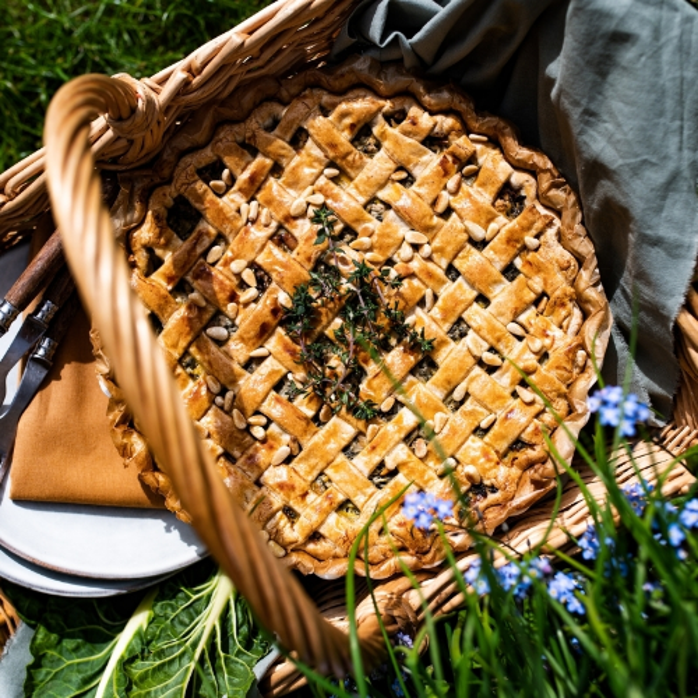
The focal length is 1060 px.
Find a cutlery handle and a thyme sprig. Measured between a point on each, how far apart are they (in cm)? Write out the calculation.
Cutlery handle: pixel (36, 274), depth ~ 59.0 cm
Thyme sprig: pixel (353, 327), depth ~ 57.1 cm
Gap in the image plane ~ 17.9 cm
Depth gap = 59.0 - 57.1 = 1.9 cm
Straight-line distance = sqrt(gap in the image plane**2 + depth gap**2) = sqrt(17.9**2 + 1.9**2) = 18.0 cm
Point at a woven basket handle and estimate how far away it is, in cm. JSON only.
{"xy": [158, 381], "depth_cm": 43.7}
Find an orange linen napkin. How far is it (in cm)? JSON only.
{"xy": [73, 437], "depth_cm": 61.4}
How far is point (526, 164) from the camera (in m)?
0.59
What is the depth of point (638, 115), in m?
0.55
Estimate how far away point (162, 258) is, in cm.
59.1
